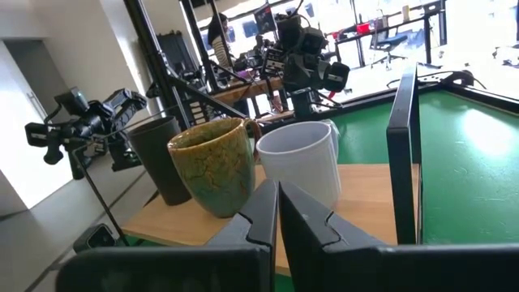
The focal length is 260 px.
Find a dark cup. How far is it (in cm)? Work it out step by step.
Position in the image: (150, 137)
Opposite edges: (149, 122), (181, 202)
Size in pixels = √((181 - 149)² + (202 - 122)²) = 86 px
Actual size ≈ 14.1 cm
Distance = focal length · actual size / size in pixels = 260 · 14.1 / 86 = 42.6 cm
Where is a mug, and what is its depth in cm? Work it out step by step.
Position in the image: (298, 153)
Opposite edges: (264, 168), (337, 163)
Size in pixels = √((337 - 264)² + (168 - 163)²) = 73 px
Actual size ≈ 8.3 cm
Distance = focal length · actual size / size in pixels = 260 · 8.3 / 73 = 29.6 cm
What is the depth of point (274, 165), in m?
0.28
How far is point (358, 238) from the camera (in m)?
0.06
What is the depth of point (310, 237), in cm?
6.8
